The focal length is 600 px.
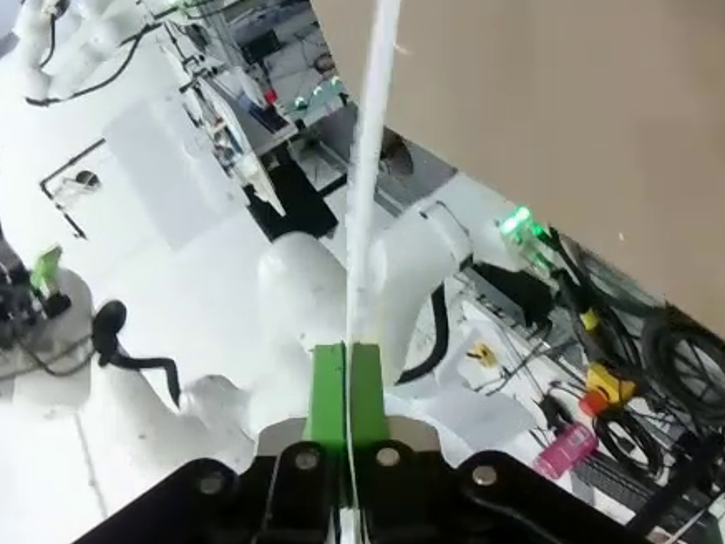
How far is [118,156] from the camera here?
2.375 metres

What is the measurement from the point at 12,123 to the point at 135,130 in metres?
0.786

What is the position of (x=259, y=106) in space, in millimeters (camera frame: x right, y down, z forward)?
(-428, -673, 2392)

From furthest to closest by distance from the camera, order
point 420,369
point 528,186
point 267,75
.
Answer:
point 267,75, point 420,369, point 528,186

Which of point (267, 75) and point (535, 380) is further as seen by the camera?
point (267, 75)

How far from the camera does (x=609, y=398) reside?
35.35 inches

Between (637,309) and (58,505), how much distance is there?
2631 mm

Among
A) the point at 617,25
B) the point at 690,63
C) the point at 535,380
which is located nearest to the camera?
the point at 690,63

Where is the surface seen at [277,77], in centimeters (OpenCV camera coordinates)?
(-40.3, -90.5, 270.0)

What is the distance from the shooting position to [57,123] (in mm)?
2453

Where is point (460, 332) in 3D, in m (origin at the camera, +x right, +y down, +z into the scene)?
(0.205, 0.128, 1.254)

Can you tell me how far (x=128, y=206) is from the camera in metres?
2.539

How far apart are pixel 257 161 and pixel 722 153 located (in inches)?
83.40

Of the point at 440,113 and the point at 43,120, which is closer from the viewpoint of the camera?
the point at 440,113

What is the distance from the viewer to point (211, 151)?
2458mm

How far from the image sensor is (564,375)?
1.010 metres

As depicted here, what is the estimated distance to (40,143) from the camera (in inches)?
97.10

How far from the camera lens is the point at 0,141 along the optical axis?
2527 millimetres

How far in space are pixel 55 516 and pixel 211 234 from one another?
4.983ft

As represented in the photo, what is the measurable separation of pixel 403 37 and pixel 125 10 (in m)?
1.794

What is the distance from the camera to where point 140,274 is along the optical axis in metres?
2.663

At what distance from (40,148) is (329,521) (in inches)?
112.60

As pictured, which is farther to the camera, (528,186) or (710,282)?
(528,186)
